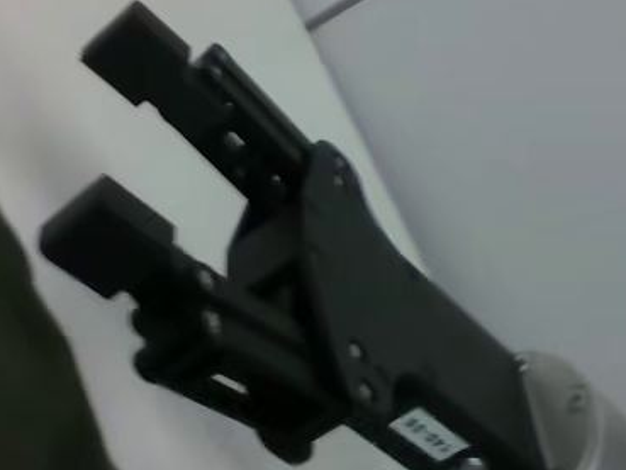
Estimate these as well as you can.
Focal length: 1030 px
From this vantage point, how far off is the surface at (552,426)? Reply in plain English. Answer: The image puts the surface at (552,426) at a depth of 12.5 in.
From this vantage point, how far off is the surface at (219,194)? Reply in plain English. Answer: The image puts the surface at (219,194) at a depth of 18.0 in.
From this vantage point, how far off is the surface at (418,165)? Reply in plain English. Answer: The image puts the surface at (418,165) at a depth of 26.5 in.
